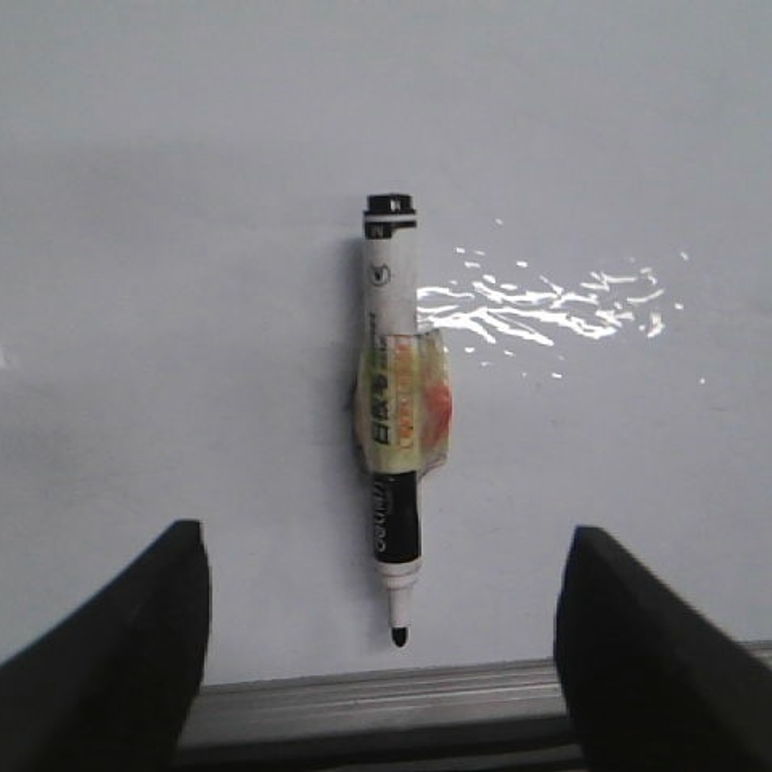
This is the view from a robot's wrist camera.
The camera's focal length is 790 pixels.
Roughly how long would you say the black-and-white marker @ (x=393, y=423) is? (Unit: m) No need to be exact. 0.14 m
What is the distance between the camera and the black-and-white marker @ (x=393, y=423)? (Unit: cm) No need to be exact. 23 cm
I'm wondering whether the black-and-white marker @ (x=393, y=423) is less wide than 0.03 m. Yes
